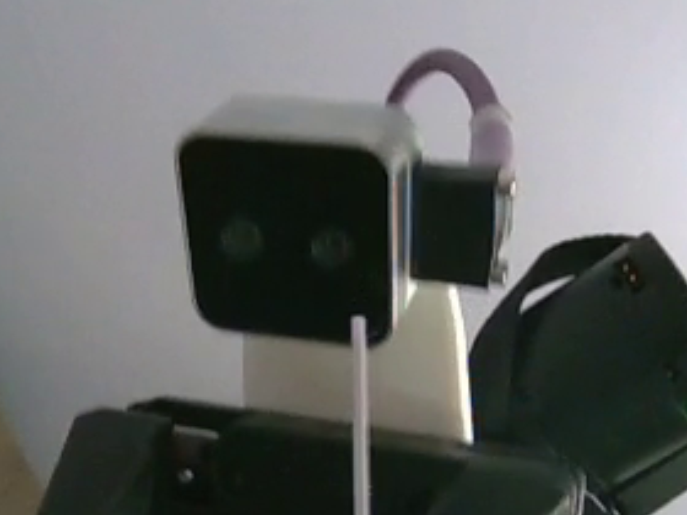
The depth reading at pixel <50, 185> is 74 cm.
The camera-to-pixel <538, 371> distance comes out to 25 cm.
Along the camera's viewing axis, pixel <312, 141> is 16 cm out.
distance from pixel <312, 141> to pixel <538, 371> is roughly 12 cm
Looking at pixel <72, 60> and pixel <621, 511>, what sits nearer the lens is pixel <621, 511>.
